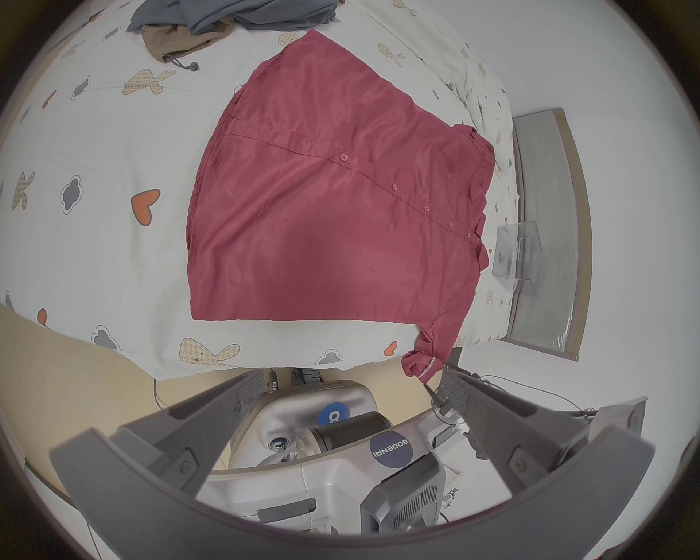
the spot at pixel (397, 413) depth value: 0.998m.
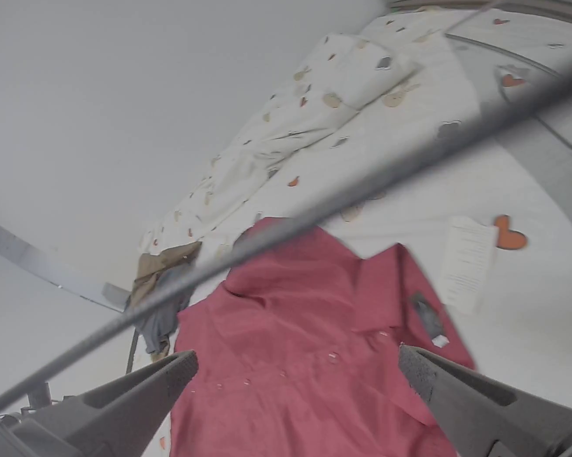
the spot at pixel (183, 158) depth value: 1.165m.
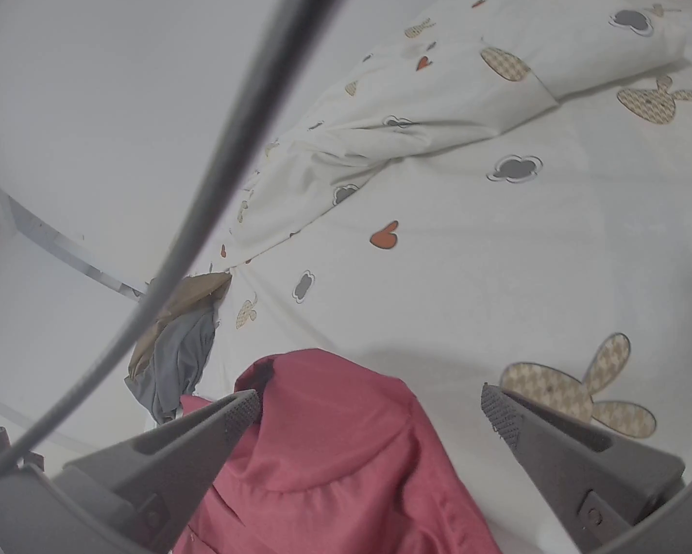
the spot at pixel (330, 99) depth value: 0.561m.
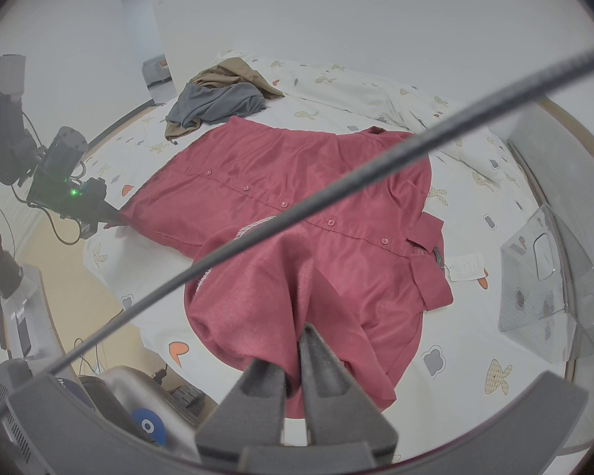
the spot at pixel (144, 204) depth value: 0.340m.
